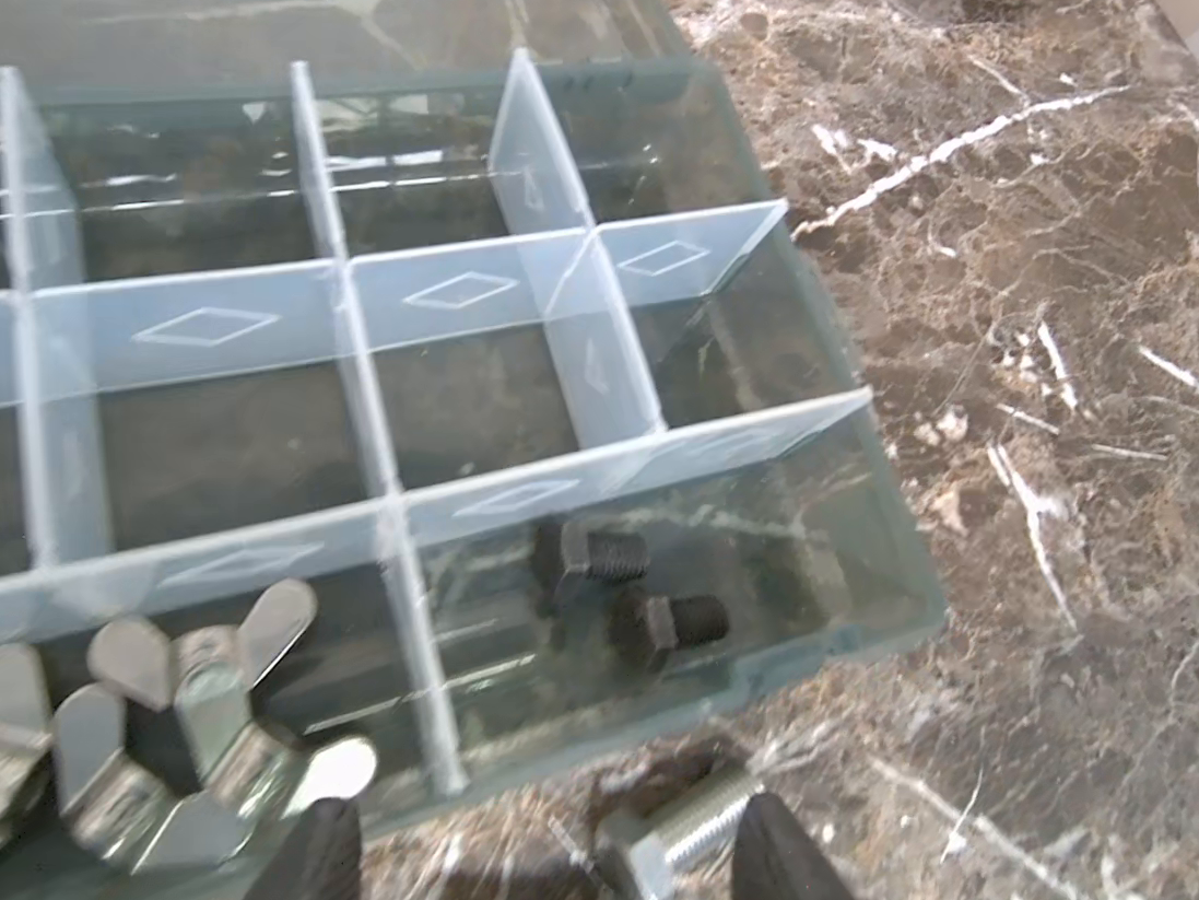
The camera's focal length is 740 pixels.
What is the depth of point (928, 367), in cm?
30.8
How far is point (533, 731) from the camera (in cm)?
21.6
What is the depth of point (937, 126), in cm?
36.6
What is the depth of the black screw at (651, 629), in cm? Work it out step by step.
True size ≈ 3.5 cm
Opposite edges: (609, 624), (720, 637)
Apparent size = √((720 − 609)² + (637 − 624)²) = 112 px
Depth = focal length × true size ÷ apparent size = 740 × 3.5 ÷ 112 = 23.1 cm
